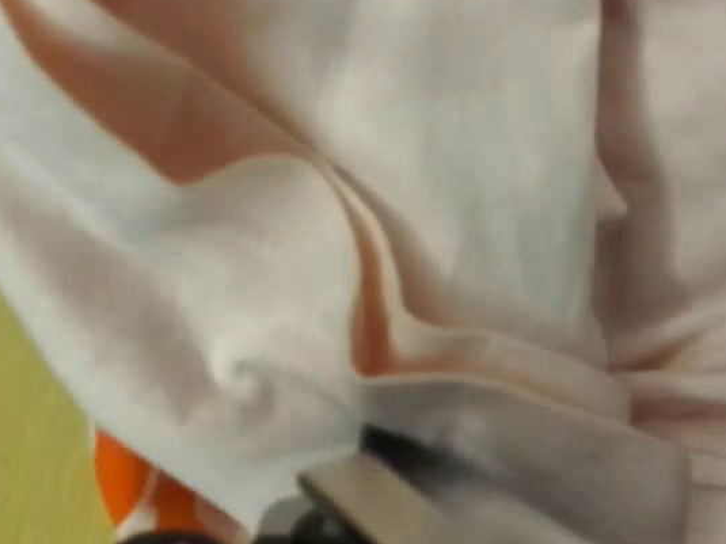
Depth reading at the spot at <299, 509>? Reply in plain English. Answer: Depth: 14.1 centimetres.
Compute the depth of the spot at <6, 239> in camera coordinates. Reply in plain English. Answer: 15.1 centimetres from the camera.
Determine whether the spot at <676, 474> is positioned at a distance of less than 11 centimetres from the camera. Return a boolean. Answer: False
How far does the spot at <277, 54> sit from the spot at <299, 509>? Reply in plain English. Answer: It comes to 6.8 centimetres.
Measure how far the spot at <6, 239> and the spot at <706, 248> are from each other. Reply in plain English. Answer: 10.6 centimetres or so.
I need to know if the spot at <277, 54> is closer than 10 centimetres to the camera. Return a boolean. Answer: False
